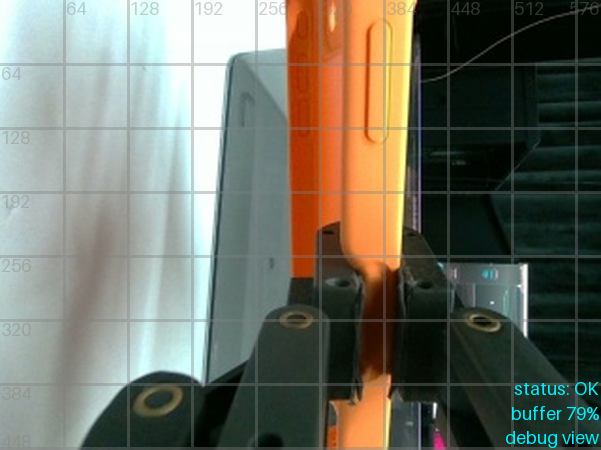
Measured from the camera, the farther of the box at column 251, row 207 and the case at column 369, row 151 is the box.
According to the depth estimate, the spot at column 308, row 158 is 5.3 inches from the camera.
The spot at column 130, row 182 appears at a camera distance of 5.6 inches.
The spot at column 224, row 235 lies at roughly 8.3 inches from the camera.
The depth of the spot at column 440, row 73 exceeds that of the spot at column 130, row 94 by 49.6 inches.
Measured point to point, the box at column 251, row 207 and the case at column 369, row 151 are 7.0 inches apart.
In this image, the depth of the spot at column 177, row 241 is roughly 6.7 inches.
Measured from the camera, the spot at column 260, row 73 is 10.2 inches away.
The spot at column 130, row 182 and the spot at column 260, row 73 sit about 5.7 inches from each other.
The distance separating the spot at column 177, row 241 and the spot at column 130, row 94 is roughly 2.3 inches.
